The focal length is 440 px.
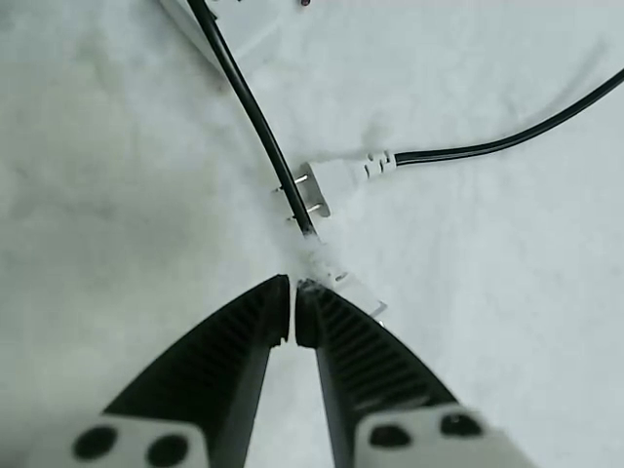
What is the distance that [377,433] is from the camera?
2.96 inches

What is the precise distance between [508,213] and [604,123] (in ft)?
0.200

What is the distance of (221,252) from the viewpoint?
178mm

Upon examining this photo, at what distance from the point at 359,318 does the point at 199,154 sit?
0.101 meters

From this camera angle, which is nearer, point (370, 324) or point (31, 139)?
point (370, 324)

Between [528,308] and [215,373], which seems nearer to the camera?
[215,373]

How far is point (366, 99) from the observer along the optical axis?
18.6 cm

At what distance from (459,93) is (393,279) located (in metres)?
0.085

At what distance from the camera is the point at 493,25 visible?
0.193 meters

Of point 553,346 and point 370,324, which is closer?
point 370,324

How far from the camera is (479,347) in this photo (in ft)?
0.611

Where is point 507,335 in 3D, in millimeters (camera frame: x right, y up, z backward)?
(85, -46, -188)

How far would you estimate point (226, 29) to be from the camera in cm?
16.7

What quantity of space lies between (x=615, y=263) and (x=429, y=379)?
152 millimetres

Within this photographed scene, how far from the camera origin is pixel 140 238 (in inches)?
6.89

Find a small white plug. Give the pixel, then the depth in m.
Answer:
(338, 281), 0.180 m

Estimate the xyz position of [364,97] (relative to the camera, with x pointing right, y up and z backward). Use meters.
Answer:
(0.024, 0.054, -0.186)

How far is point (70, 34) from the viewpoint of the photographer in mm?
175

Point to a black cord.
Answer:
(249, 107)
